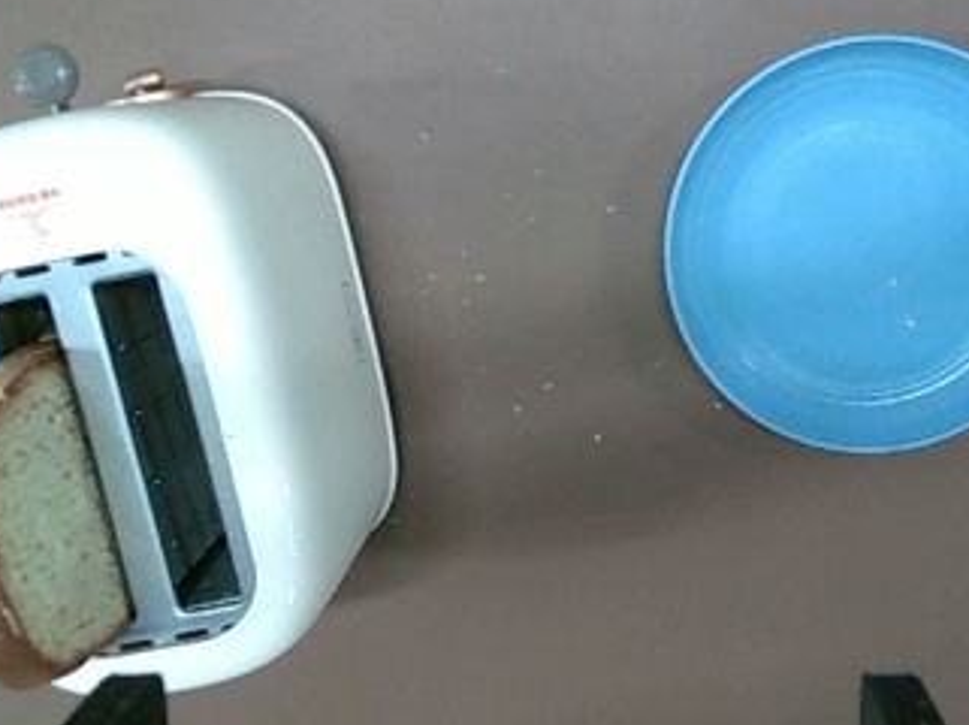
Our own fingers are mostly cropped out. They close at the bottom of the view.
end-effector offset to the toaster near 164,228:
left by 14.2 cm, up by 4.9 cm, forward by 25.6 cm
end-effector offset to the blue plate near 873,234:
right by 14.6 cm, up by 3.6 cm, forward by 40.8 cm
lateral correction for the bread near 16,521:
left
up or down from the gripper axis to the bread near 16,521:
down
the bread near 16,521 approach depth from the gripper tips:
21.3 cm
